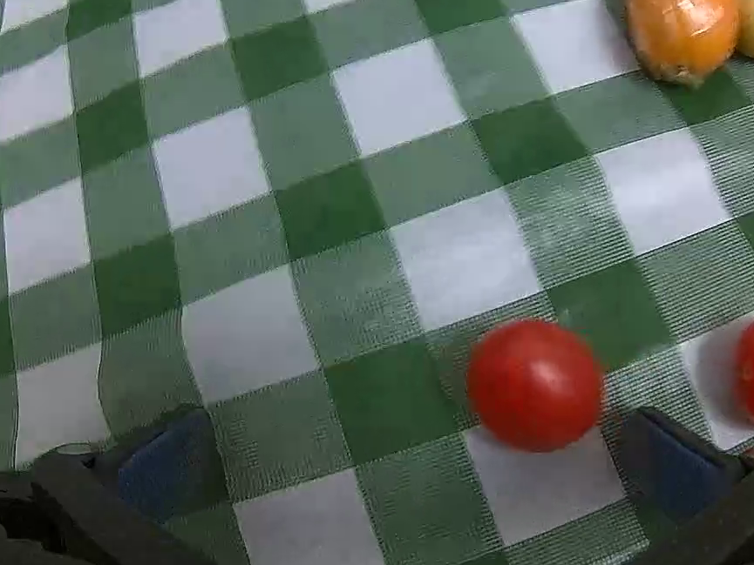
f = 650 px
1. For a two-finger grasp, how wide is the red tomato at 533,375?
2.8 cm.
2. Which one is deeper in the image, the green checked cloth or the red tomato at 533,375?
The green checked cloth.
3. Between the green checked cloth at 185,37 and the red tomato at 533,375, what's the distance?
16.2 cm.
